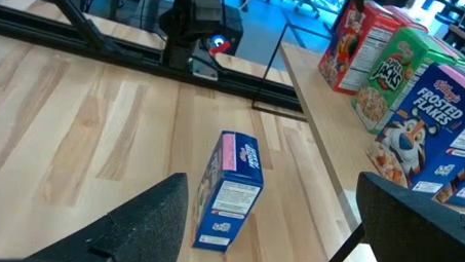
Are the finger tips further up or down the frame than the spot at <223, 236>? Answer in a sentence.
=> In the frame, the finger tips appear further up.
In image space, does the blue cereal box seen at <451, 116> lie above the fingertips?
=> Yes.
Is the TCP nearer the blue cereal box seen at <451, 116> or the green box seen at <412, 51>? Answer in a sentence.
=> Measured against the blue cereal box seen at <451, 116> and the green box seen at <412, 51>, the gripper tips sit closer to the blue cereal box.
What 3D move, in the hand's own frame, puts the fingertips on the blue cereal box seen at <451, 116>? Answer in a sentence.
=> It's 16.8 cm right, 3.4 cm down and 18.3 cm forward in the gripper's frame.
